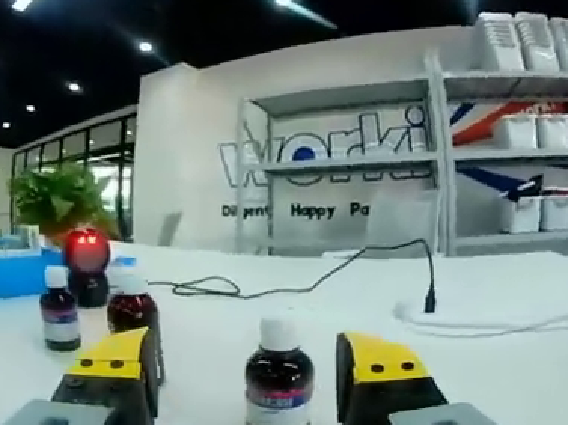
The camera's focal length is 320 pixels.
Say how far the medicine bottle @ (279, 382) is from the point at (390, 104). 267 centimeters.
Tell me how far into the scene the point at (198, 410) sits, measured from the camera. 22 centimeters.
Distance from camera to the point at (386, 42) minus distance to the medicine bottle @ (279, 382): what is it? 225 centimeters.
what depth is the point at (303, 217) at 280 centimeters.
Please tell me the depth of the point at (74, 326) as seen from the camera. 29 centimeters.
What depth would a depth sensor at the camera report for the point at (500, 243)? 179 centimeters.
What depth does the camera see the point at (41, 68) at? 289 centimeters.
